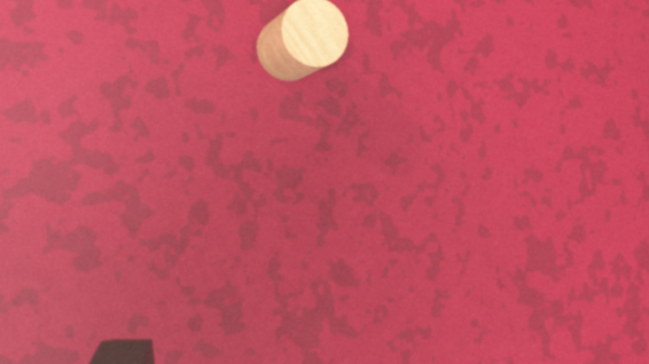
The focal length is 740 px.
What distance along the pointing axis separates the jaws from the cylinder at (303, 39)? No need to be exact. 21 centimetres
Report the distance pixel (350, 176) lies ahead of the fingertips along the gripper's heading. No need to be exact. 23 centimetres
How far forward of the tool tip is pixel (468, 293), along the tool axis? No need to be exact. 22 centimetres
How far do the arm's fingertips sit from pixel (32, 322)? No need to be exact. 23 centimetres
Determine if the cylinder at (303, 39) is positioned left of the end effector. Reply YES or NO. YES
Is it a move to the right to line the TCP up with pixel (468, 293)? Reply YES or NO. YES
